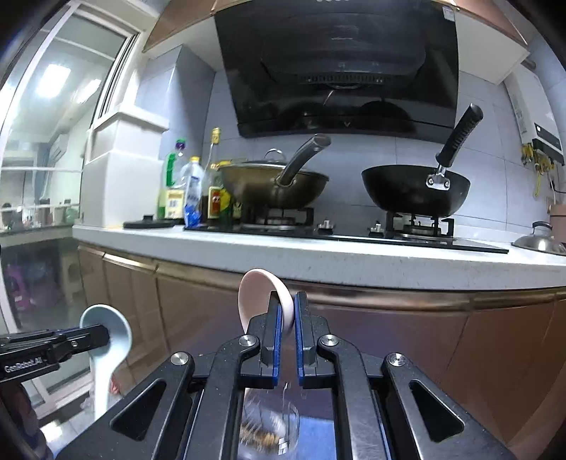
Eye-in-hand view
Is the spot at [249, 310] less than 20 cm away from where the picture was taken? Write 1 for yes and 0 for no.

1

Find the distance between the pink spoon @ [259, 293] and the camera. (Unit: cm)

13.4

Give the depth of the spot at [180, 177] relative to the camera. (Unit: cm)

60.5

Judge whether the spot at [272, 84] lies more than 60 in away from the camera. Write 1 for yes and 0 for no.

0

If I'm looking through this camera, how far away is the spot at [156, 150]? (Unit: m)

0.583

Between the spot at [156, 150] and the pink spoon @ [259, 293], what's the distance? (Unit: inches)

27.5

